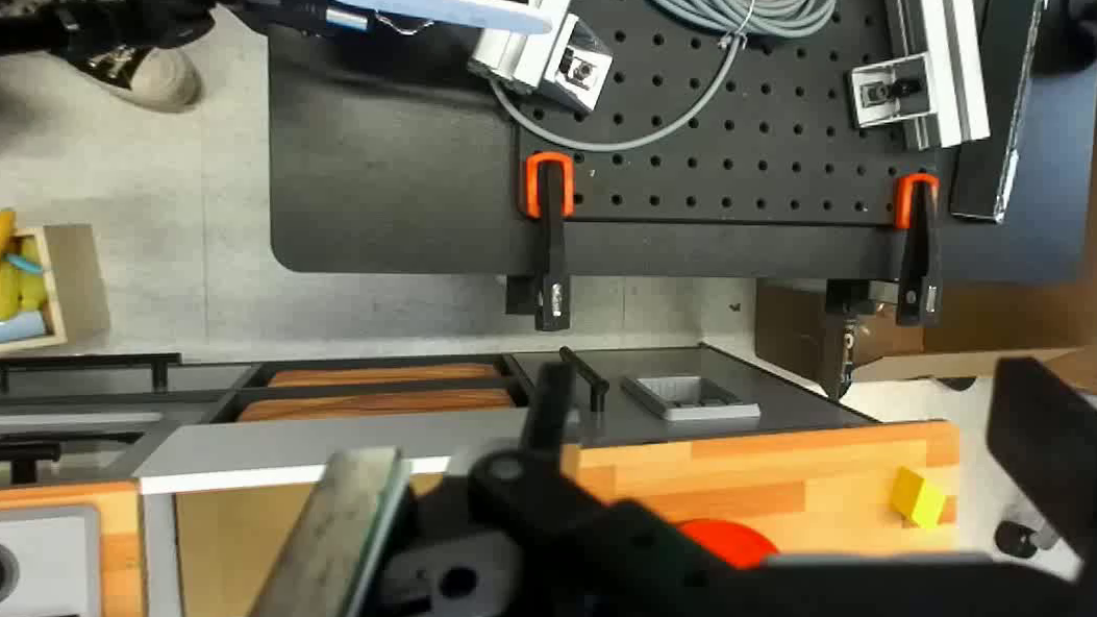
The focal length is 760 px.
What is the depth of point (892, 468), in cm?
75.4
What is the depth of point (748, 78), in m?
0.522
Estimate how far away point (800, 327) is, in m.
1.191
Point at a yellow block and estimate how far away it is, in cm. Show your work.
Pixel: (916, 497)
Edge pixels: (894, 484), (940, 514)
Size in pixels = sqrt((940 - 894)^2 + (514 - 484)^2) = 55 px
True size ≈ 5.3 cm
Distance from the camera = focal length * true size / size in pixels = 760 * 5.3 / 55 = 73.2 cm
